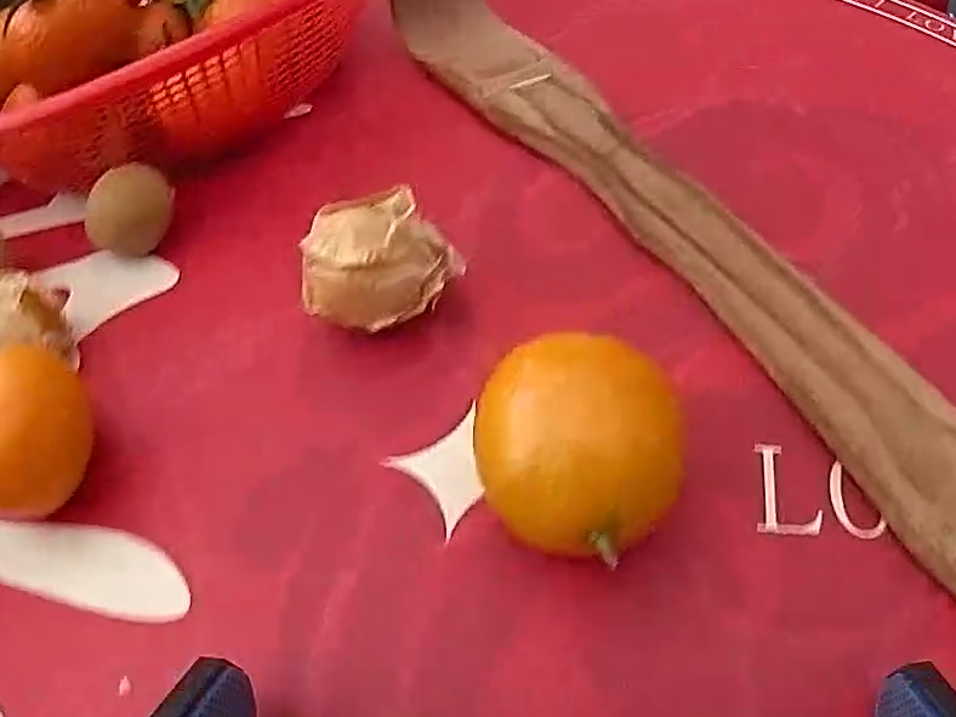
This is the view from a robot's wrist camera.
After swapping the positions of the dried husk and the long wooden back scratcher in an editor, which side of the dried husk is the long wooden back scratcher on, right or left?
Left

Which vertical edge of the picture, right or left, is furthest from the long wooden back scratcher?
Left

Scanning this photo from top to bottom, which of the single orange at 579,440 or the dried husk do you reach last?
The single orange

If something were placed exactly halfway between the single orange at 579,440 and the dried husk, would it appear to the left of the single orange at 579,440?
Yes

